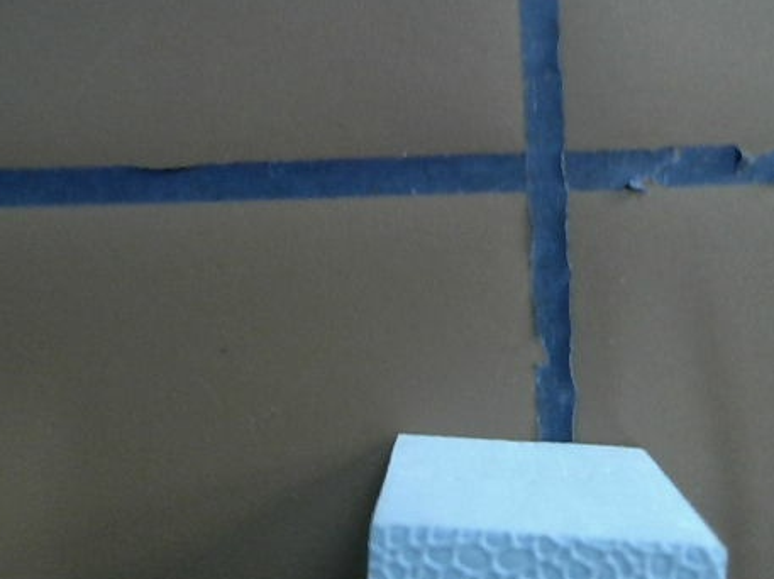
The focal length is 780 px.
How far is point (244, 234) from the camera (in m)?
0.197
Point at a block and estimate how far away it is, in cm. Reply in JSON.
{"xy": [480, 520], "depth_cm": 13.8}
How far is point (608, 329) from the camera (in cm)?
19.3
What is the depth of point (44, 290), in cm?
19.8
